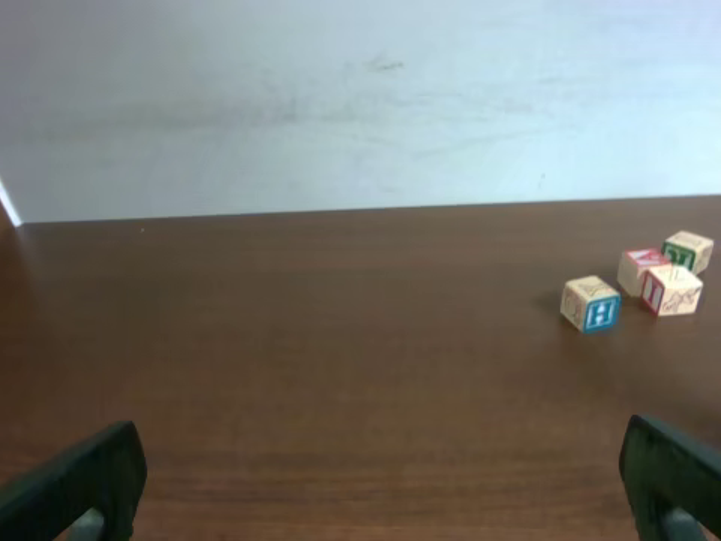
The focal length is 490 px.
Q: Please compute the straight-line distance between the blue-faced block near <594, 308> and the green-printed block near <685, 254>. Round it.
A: 5 inches
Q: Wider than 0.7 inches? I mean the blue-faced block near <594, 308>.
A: yes
